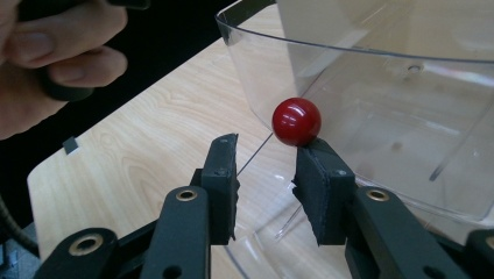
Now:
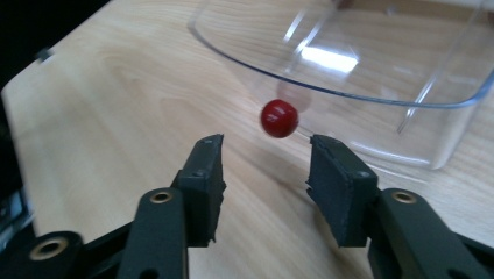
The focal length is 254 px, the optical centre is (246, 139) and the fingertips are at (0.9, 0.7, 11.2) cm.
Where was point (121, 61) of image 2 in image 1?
[147, 175]
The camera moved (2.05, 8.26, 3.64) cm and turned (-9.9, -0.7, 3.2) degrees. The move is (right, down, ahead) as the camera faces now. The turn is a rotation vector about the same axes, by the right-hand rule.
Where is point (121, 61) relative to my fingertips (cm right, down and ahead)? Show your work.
Same point in image 1: (147, 175)
Lens distortion: small
Corrected for the turn = (147, 175) rotated by (9.9, 0.7, -3.2) degrees = (153, 136)
Parallax in y = 136 - 61 = 75 px
Pixels from centre = 136 - 139 = -3 px
Depth = (focal length × move down - pixels from centre × move ahead) / parallax = (254 × 8.26 - (-3) × 3.64) / 75 = (2098.04 - (-10.92)) / 75 = 2108.96 / 75 = 28.1 cm
Right of the camera = (x - centre x) × depth / focal length = (121 - 246) × 28.1 / 254 = -13.8 cm
Down from the camera = (y - centre y) × depth / focal length = (61 - 139) × 28.1 / 254 = -8.6 cm
Offset = (right, down, depth) - fingertips = (-13.8, -8.6, 28.1) - (0.9, 0.7, 11.2) = (-14.7, -9.3, 16.9) cm
Between the fingers? no
